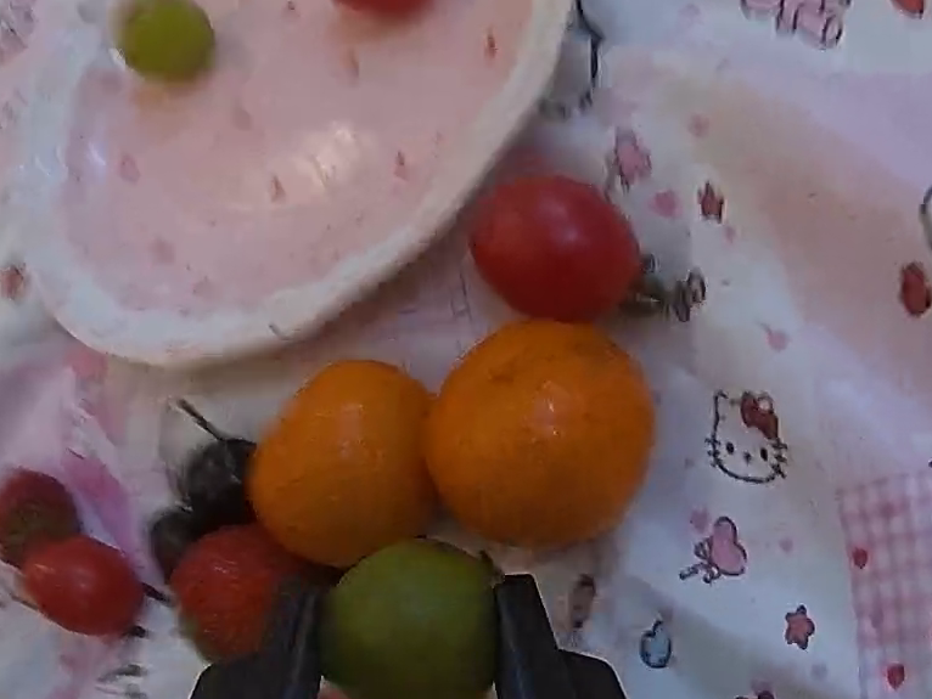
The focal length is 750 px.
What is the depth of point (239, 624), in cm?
15.4
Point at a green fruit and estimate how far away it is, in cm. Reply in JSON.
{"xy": [406, 624], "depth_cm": 10.5}
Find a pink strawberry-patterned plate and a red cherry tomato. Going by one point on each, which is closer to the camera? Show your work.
Pink strawberry-patterned plate: at (203, 218), depth ≈ 21.7 cm
Red cherry tomato: at (555, 251), depth ≈ 13.6 cm
Compare the depths: 13.6 < 21.7
Answer: red cherry tomato
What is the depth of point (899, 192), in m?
0.108
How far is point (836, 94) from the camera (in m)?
0.122
